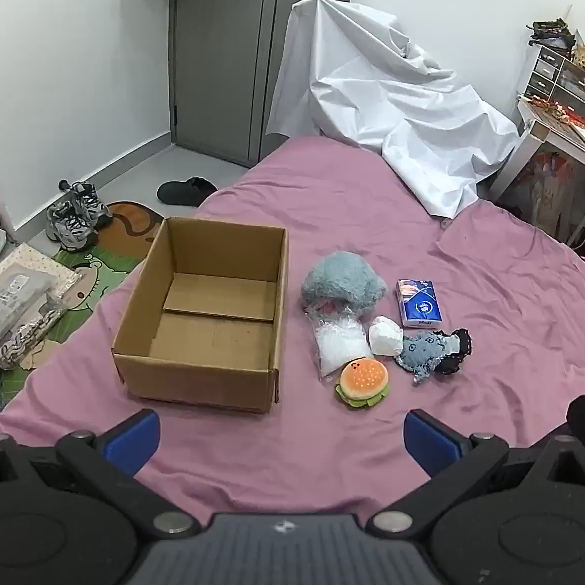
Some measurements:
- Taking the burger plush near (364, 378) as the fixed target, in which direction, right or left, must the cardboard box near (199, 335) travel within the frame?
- Right.
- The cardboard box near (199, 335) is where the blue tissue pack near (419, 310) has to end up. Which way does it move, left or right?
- Left.
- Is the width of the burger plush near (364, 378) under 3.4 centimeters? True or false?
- False.
